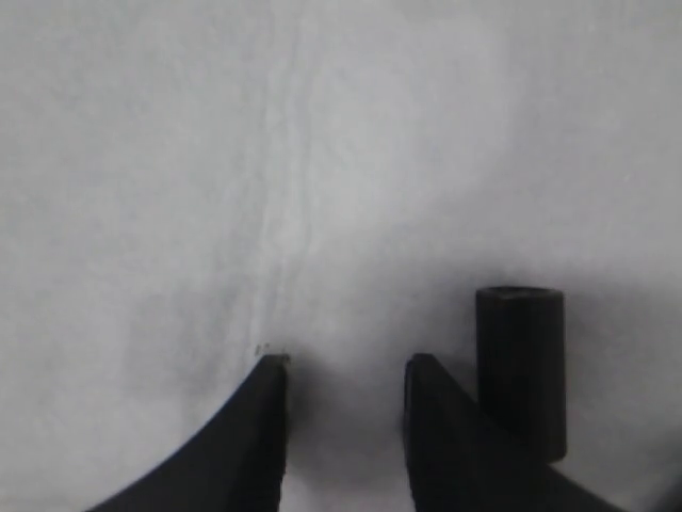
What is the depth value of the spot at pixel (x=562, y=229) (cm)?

about 12.2 centimeters

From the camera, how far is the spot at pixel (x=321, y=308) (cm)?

about 12.4 centimeters

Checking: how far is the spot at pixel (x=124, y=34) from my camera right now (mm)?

about 123 millimeters

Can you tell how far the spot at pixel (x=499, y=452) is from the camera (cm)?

about 7.4 centimeters

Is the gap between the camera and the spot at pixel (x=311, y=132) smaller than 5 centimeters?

nope

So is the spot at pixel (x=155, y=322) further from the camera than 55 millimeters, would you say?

yep

